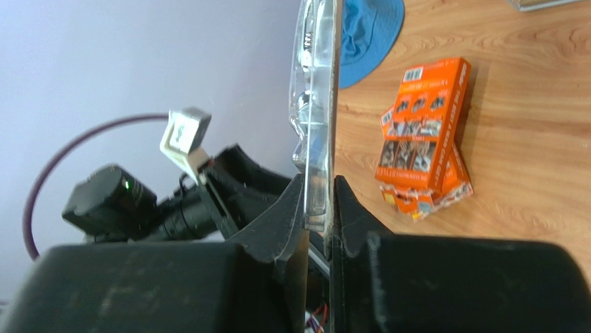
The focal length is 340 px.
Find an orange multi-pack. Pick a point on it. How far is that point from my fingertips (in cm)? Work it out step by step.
Where the fingertips would meet: pixel (315, 183), depth ≈ 14.9 cm
Orange multi-pack: pixel (419, 135), depth ≈ 43.5 cm
Forward = object depth - fingertip depth = 43.5 - 14.9 = 28.6 cm
Right of the fingertips ≈ 13.3 cm
Down from the fingertips ≈ -3.0 cm
Distance = √(forward² + right² + down²) = √(28.6² + 13.3² + (-3.0)²) = 31.7 cm
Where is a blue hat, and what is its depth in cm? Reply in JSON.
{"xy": [373, 15], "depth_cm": 63.5}
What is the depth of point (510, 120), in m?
0.390
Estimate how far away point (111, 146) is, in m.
0.687
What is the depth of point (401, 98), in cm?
49.1
